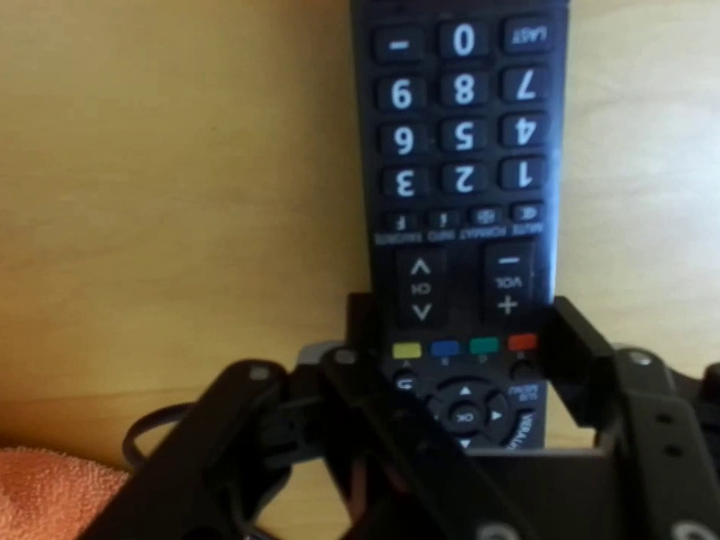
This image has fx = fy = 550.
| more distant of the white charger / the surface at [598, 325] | not in frame |
| the black remote depth (from camera) (cm) | 13 |
